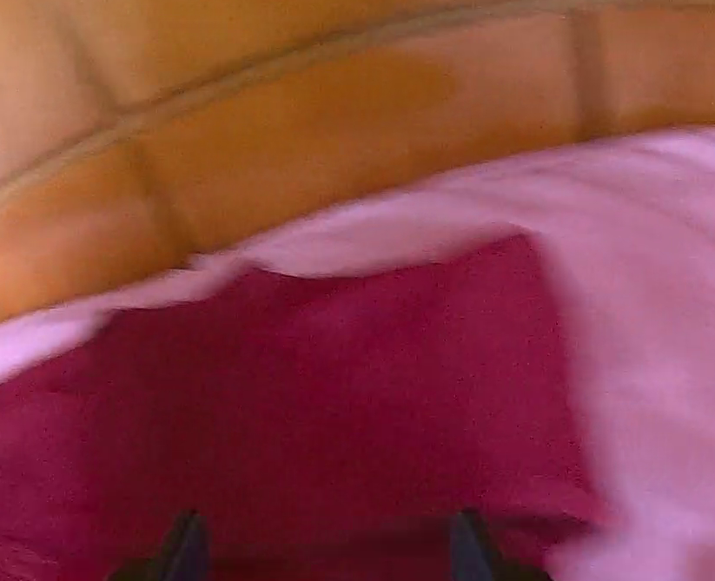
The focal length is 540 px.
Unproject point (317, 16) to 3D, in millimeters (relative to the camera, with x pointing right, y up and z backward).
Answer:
(-28, 223, -393)

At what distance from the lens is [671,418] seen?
215mm

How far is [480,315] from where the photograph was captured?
0.895 feet

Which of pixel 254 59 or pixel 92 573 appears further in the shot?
pixel 254 59

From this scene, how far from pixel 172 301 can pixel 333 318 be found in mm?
186

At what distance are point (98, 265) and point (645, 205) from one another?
52.5 cm

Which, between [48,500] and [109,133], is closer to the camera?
[48,500]

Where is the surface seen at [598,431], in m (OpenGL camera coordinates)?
(0.111, -0.060, -0.223)

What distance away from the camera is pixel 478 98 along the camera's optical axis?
0.429 metres

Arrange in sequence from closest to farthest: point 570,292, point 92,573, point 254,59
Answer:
point 92,573, point 570,292, point 254,59

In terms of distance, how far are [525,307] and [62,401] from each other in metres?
0.286

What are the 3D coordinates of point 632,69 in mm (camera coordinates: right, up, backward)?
(236, 201, -394)

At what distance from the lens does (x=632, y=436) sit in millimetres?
216

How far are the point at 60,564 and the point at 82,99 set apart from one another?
0.397 meters

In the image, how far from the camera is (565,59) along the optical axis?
0.399 metres

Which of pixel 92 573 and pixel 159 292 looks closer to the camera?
pixel 92 573

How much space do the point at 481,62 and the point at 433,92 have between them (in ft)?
0.161

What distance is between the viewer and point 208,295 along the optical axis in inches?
14.71

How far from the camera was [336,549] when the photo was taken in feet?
0.647

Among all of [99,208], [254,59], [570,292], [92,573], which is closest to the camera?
[92,573]

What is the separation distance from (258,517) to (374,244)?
0.226 metres

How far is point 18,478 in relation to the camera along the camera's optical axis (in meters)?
0.271

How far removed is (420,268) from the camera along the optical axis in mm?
318
